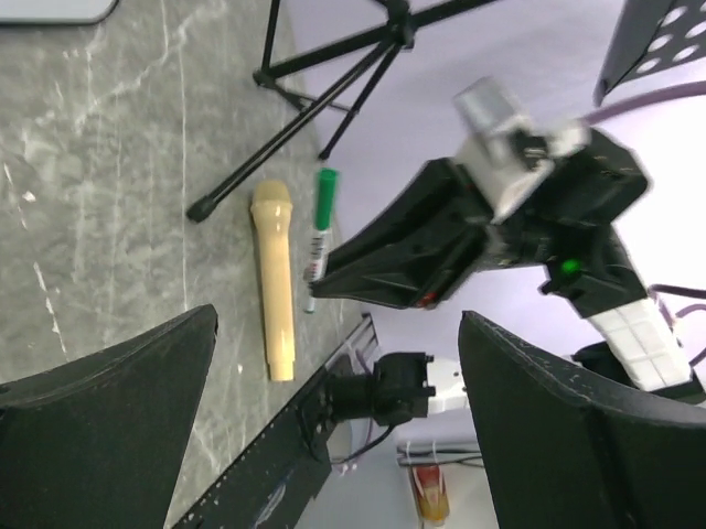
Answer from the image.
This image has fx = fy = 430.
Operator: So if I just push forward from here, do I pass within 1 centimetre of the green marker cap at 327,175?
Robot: No.
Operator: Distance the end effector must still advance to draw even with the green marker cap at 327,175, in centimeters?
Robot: 10.3 centimetres.
